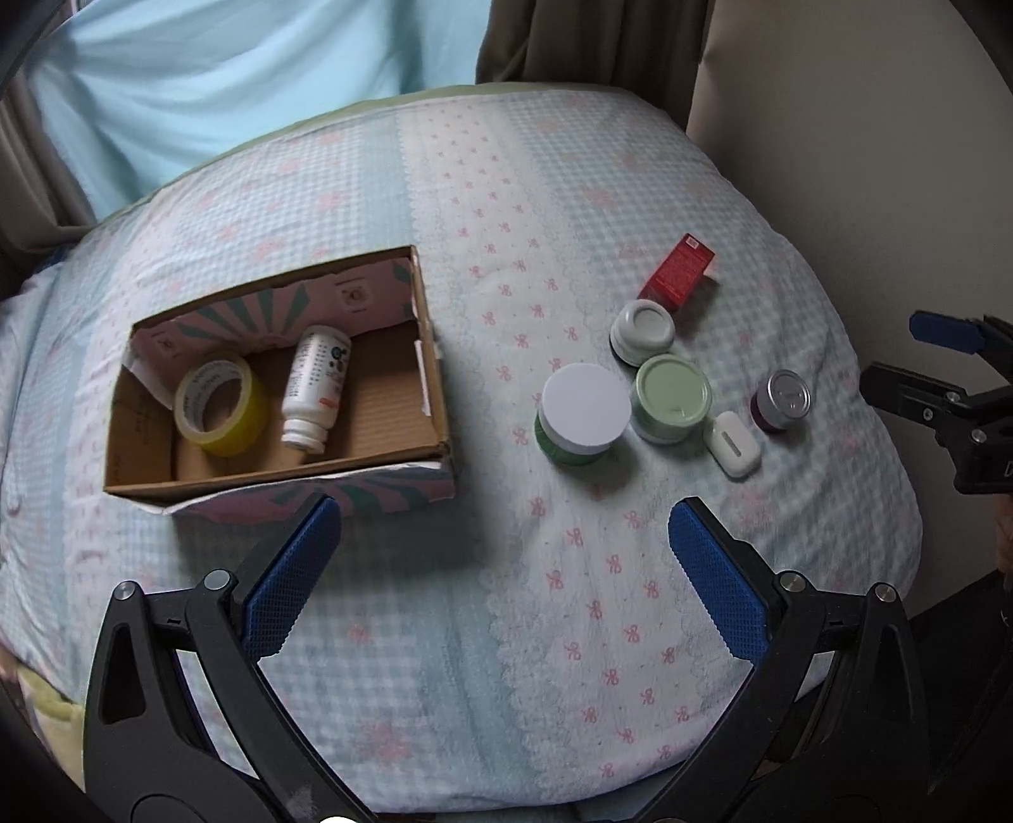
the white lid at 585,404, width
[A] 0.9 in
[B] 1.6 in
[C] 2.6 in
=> [C] 2.6 in
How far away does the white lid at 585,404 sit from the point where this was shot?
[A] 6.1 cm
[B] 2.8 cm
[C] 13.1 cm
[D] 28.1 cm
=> [D] 28.1 cm
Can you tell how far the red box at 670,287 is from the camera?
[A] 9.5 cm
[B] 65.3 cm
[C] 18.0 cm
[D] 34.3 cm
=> [D] 34.3 cm
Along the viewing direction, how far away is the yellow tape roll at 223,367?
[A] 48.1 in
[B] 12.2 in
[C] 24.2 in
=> [B] 12.2 in
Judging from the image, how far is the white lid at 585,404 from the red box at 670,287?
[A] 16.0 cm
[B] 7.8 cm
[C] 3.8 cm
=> [A] 16.0 cm
